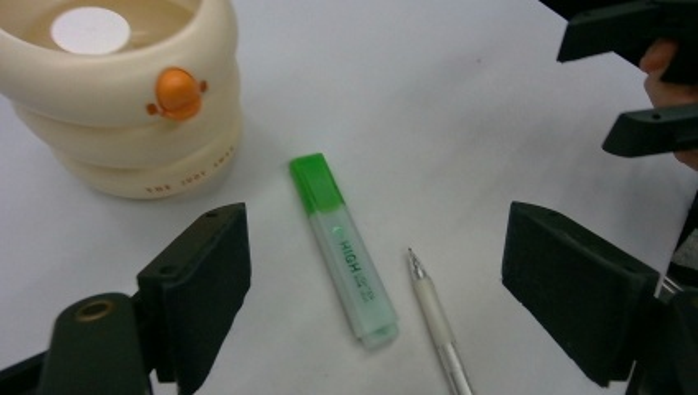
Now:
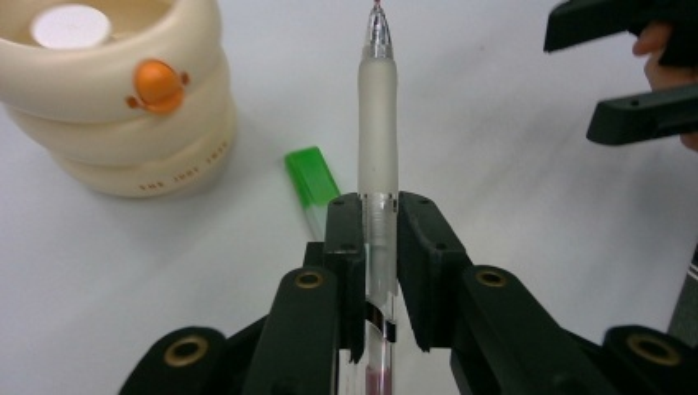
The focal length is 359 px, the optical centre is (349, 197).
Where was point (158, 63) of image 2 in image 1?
[181, 71]
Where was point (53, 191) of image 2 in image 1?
[53, 190]
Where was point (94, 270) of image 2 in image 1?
[97, 272]
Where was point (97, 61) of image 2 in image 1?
[119, 68]
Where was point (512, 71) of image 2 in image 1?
[509, 84]
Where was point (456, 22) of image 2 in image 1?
[457, 32]
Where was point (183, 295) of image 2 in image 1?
hidden
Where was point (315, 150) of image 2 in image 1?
[319, 157]
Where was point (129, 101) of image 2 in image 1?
[148, 108]
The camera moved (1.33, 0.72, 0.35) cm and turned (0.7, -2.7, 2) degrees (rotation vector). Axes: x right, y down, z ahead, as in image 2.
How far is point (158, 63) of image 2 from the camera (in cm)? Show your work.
Match in image 1: (181, 71)
Lens distortion: small
Corrected for the turn = (181, 71) rotated by (-0.7, 2.7, -2) degrees = (198, 84)
Disparity in x = 198 - 158 = 40 px
Pixels from centre = 198 - 349 = -151 px
Depth = (focal length · move right - pixels from centre · move ahead) / disparity = (359 · 1.33 - (-151) · 0.35) / 40 = (477.47 - (-52.85)) / 40 = 530.32 / 40 = 13.3 cm
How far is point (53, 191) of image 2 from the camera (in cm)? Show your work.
Match in image 1: (53, 190)
Lens distortion: small
Corrected for the turn = (53, 190) rotated by (-0.7, 2.7, -2) degrees = (80, 204)
Disparity in x = 80 - 53 = 27 px
Pixels from centre = 80 - 349 = -269 px
Depth = (focal length · move right - pixels from centre · move ahead) / disparity = (359 · 1.33 - (-269) · 0.35) / 27 = (477.47 - (-94.15)) / 27 = 571.62 / 27 = 21.2 cm
